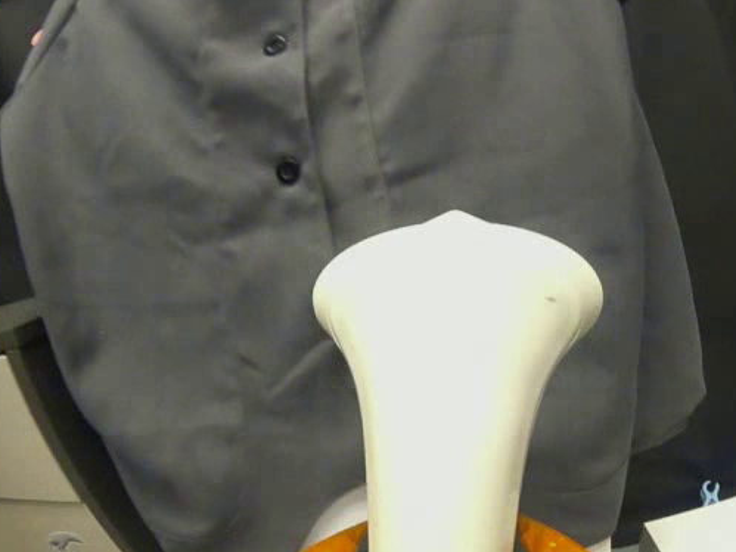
Which is nearer to us in this shot, pixel (x=213, y=71) or pixel (x=111, y=529)?
pixel (x=213, y=71)
Give the depth of pixel (x=649, y=383) relative to the camera. Answer in centimetres. Roughly is fine. Leave out the unit.
28
Determine whether pixel (x=342, y=414) is positioned at a distance of less than 48 cm from the camera. Reply YES or NO.
YES.
More than 40 cm between the camera and pixel (x=36, y=275)? Reply YES or NO.
NO.
How far do you reckon pixel (x=676, y=346) is from pixel (x=649, y=383)? Answer in centimetres. Roughly is fine. Leave out the unit.
4
Tell me if pixel (x=676, y=346) is nearer to the camera than 40 cm. Reply YES or NO.
YES.
Distance, pixel (x=36, y=275) to pixel (x=111, y=529)? Answer in centimetres. Roughly is fine. Leave out the unit.
26
Give me the range from the camera to pixel (x=301, y=391). Answer in centimetres. Roughly is fine. Leave out the unit.
28
